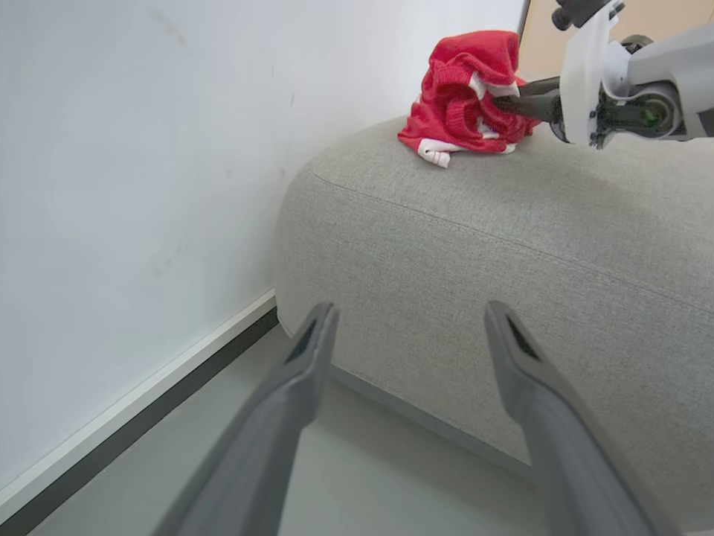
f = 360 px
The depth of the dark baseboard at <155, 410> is 48.9 cm.
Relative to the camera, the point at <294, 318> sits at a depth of 45.0 cm.
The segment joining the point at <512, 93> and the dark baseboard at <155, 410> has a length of 56.0 cm.
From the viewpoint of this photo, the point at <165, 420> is 50.0 cm away.
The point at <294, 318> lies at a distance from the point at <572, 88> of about 36.6 cm.
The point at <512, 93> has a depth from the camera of 33.1 cm.
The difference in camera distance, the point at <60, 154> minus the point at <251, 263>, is -24.0 cm.
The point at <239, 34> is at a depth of 42.2 cm.
